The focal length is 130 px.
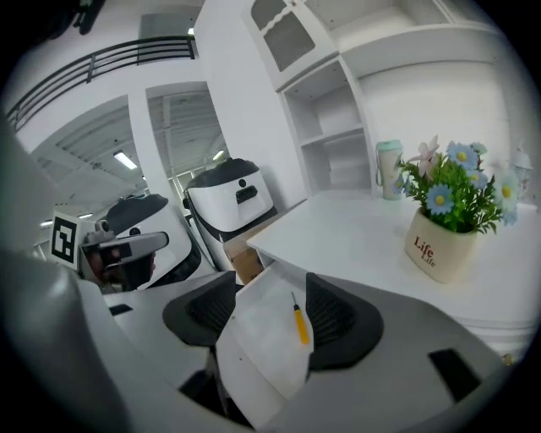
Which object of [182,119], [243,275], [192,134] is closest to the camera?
[243,275]

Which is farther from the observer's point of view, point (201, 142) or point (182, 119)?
point (201, 142)

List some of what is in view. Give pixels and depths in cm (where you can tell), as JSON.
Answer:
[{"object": "screwdriver", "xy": [300, 321], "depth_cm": 28.8}, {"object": "drawer", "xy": [253, 338]}]

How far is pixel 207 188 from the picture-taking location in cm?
69.8

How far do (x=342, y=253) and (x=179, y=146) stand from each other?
4612 mm

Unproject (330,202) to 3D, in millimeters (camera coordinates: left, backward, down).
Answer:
(-236, -481, -43)

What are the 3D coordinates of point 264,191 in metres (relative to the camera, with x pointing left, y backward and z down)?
(0.053, -0.911, -0.158)

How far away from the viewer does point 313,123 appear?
1.802 feet

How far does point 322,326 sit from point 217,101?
1.869m

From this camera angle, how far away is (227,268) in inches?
32.78

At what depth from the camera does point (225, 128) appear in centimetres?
127.6

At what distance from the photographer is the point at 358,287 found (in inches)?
6.43

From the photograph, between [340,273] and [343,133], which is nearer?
[340,273]

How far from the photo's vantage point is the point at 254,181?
2.791ft

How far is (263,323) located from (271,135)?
1060 millimetres

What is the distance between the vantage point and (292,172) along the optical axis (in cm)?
88.5

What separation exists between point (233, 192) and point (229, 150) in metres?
0.967

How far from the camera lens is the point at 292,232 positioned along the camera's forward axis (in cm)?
37.0
